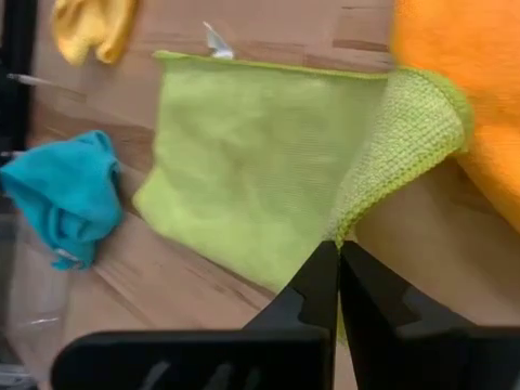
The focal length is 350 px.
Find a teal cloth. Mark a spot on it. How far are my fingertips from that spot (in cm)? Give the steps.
Where the fingertips would meet: pixel (342, 256), depth ≈ 10.9 cm
Teal cloth: pixel (59, 179), depth ≈ 33.0 cm
Ahead = object depth - fingertip depth = 33.0 - 10.9 = 22.1 cm
Right of the fingertips ≈ -24.7 cm
Down from the fingertips ≈ -3.5 cm
Distance = √(ahead² + right² + down²) = √(22.1² + (-24.7)² + (-3.5)²) = 33.3 cm
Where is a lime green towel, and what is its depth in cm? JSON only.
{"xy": [290, 142], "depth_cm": 23.5}
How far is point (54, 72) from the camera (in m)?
0.452
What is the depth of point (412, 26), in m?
0.171
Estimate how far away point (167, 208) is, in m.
0.306
